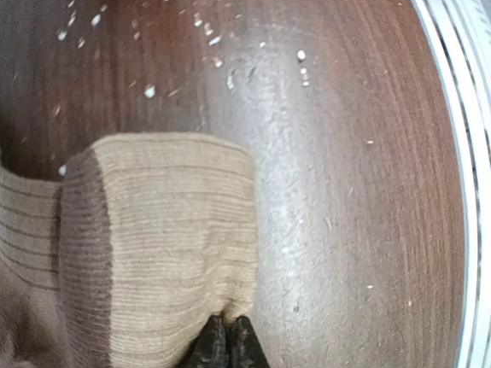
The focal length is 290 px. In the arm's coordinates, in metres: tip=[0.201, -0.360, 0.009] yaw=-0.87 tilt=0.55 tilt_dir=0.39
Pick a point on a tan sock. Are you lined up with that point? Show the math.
Tan sock: pixel (95, 273)
Spot straight below the gripper: (228, 329)
Gap right in the image ≈ -0.038 m
Gap up in the image ≈ 0.027 m
Image right, in the arm's axes = (cos(yaw), sin(yaw)) = (cos(-0.87), sin(-0.87)) = (0.645, -0.764)
Image up, in the arm's axes = (-sin(yaw), cos(yaw)) = (0.764, 0.645)
Move = gap right × image right + gap up × image up = -0.038 × (0.645, -0.764) + 0.027 × (0.764, 0.645) = (-0.004, 0.046) m
Goal = tip + move = (0.201, -0.360) + (-0.004, 0.046) = (0.197, -0.314) m
Length of the move = √((-0.004)² + 0.046²) = 0.046 m
Lined up (within 0.02 m)? 0.046 ≥ 0.02, so no
